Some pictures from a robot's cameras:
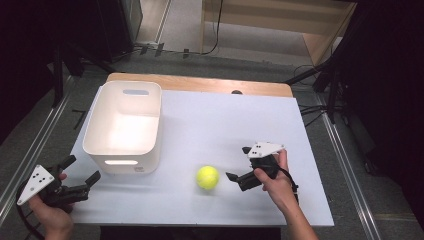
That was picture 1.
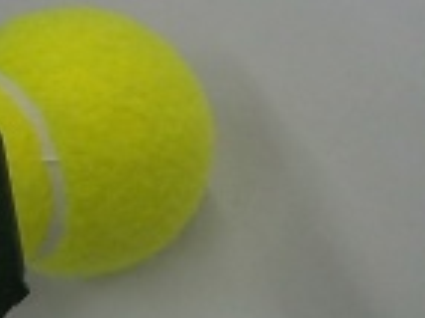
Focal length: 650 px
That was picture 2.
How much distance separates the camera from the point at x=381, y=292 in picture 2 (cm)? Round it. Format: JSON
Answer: {"value_cm": 17}
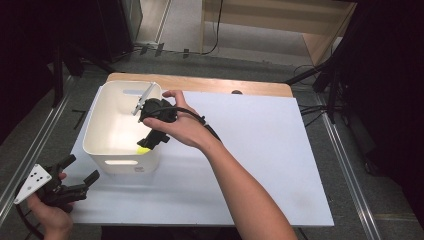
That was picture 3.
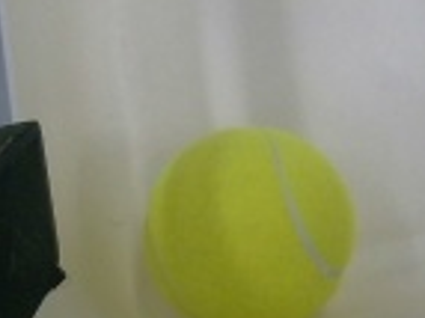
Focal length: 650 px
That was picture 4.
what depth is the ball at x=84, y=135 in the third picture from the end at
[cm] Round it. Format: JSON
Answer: {"value_cm": 14}
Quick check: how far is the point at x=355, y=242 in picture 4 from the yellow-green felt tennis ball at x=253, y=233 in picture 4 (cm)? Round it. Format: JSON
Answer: {"value_cm": 5}
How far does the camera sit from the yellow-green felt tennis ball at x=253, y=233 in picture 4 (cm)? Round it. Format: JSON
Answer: {"value_cm": 21}
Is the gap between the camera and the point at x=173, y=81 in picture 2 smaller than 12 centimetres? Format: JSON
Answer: {"value": false}
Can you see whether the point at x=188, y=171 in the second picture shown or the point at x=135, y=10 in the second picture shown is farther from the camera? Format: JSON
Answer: {"value": "point at x=135, y=10 in the second picture shown"}
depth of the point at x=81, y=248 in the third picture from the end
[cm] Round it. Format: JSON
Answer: {"value_cm": 15}
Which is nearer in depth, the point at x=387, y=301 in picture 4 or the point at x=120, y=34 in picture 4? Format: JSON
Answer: {"value": "point at x=387, y=301 in picture 4"}
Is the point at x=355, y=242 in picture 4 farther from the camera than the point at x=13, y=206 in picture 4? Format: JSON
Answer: {"value": true}
